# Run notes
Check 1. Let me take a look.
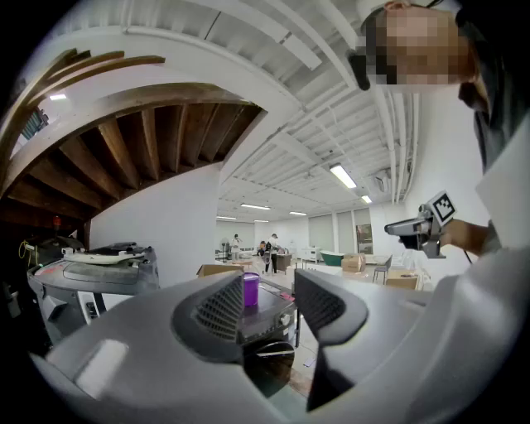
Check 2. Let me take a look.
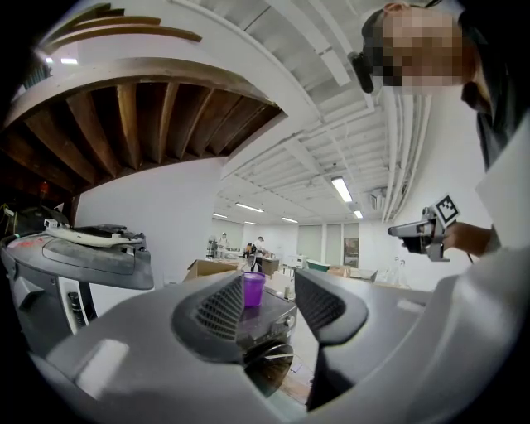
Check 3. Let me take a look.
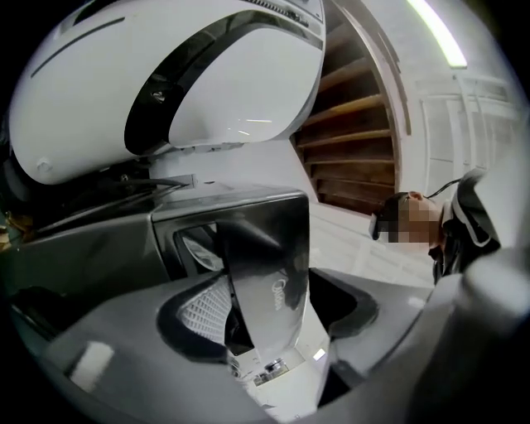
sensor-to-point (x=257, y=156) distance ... 1.44 meters
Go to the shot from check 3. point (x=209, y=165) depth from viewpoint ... 1.24 meters
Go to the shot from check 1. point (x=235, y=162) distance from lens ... 1.82 meters
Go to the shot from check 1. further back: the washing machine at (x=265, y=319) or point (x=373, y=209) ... point (x=373, y=209)
